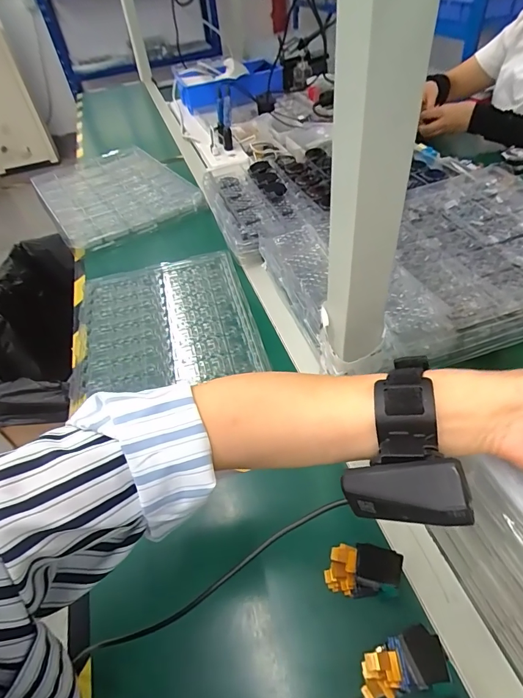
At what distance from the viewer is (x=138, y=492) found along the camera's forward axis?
24.7cm

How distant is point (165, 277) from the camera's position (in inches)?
27.13

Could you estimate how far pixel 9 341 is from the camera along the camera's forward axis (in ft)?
2.85

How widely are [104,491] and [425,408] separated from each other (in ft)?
0.65

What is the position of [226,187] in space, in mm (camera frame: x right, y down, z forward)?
(-73, -340, 825)

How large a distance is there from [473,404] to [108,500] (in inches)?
8.84

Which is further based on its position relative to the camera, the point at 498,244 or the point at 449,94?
the point at 449,94

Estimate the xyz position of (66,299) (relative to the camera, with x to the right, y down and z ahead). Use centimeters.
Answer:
(-55.8, -14.3, 112.0)

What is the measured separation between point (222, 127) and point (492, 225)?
665 mm

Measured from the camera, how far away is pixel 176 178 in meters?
0.94

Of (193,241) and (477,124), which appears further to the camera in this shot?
(477,124)

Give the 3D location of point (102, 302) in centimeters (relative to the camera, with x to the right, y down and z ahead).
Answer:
(-27.1, -8.0, 66.7)

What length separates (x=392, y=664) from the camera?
11.23 inches

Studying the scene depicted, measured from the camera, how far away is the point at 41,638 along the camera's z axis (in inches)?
8.73

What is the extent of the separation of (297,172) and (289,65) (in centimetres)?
85.8

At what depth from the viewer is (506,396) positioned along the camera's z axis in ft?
0.73

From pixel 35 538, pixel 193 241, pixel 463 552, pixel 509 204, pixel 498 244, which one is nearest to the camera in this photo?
pixel 35 538

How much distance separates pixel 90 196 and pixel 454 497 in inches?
39.89

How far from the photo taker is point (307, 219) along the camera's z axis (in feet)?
2.19

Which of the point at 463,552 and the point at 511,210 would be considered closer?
the point at 463,552

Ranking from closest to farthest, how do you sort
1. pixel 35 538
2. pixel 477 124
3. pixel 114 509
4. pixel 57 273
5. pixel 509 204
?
pixel 35 538 < pixel 114 509 < pixel 509 204 < pixel 477 124 < pixel 57 273

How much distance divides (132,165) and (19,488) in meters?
1.01

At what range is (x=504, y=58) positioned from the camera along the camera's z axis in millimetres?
1090
